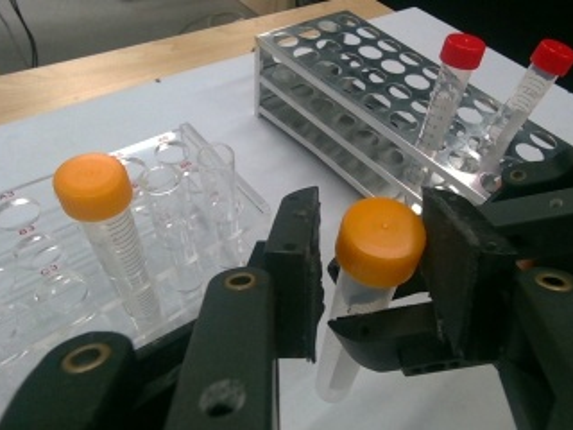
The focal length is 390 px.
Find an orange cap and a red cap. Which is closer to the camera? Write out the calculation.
Orange cap: at (382, 232), depth ≈ 8.8 cm
Red cap: at (464, 47), depth ≈ 19.3 cm
Depths: 8.8 < 19.3
Closer: orange cap
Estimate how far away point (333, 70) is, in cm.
27.9
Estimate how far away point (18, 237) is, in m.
0.16
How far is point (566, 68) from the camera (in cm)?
21.3
